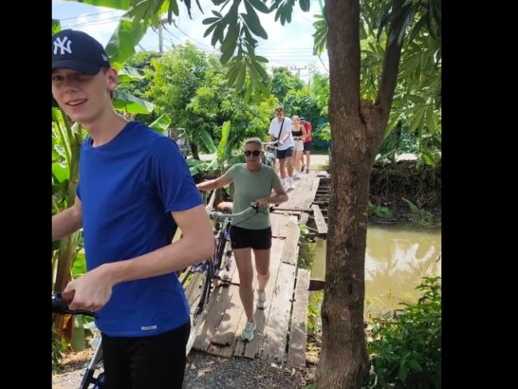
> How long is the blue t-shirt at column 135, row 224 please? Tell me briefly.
around 0.70 m
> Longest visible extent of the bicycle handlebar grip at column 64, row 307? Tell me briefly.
Around 0.14 m, longest side.
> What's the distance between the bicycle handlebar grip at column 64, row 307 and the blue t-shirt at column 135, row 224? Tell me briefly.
Looks like 0.35 m.
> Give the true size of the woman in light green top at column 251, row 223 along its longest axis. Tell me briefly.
Estimated 1.61 m.
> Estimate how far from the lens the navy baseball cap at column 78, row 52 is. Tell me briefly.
Maybe 1.61 m.
